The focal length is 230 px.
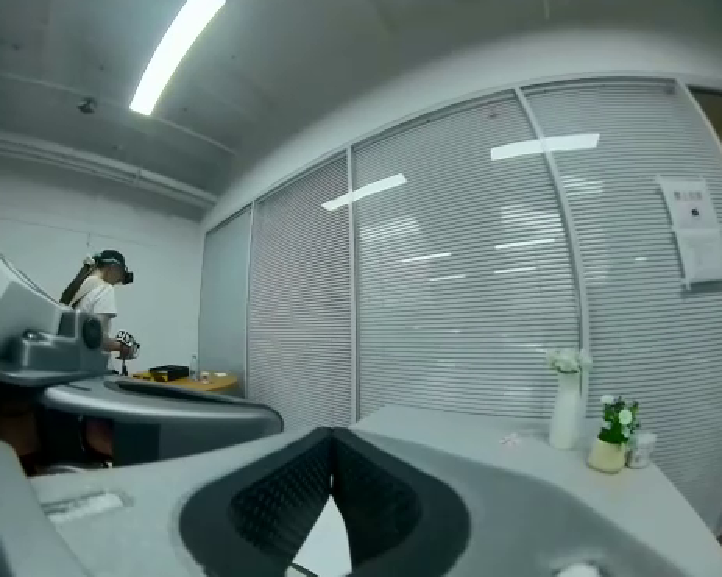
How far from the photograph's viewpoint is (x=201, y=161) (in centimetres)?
267.7

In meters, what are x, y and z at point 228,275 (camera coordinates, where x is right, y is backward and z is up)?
(-1.339, -2.162, 0.151)

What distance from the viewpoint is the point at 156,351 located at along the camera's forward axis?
197.3 cm

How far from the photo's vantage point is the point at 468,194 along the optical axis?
3.753 ft

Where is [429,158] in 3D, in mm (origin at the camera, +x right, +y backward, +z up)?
(408, -1279, 755)

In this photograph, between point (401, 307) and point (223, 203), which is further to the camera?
point (223, 203)

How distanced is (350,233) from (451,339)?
855mm

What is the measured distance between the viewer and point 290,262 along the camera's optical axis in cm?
170.8

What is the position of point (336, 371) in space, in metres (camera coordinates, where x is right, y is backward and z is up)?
(-0.146, -1.365, -0.507)

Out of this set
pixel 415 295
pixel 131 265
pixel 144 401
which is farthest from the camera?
pixel 131 265

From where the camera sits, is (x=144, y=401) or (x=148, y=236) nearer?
(x=144, y=401)

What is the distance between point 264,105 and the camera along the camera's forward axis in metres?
2.263

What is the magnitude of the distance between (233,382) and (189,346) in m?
1.316

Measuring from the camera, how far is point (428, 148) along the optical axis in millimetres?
1294

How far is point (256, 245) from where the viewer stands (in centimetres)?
198.0

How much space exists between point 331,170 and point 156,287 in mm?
2321

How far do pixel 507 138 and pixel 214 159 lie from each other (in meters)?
3.403

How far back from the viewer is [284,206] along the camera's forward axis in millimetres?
1862

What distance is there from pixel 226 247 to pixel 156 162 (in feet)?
5.610

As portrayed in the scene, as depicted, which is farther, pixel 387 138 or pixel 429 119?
pixel 387 138

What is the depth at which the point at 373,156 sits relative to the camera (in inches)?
58.39

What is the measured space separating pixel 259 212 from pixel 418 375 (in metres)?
1.922

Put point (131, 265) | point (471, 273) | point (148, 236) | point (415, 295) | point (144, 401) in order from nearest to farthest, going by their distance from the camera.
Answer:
1. point (144, 401)
2. point (471, 273)
3. point (415, 295)
4. point (131, 265)
5. point (148, 236)
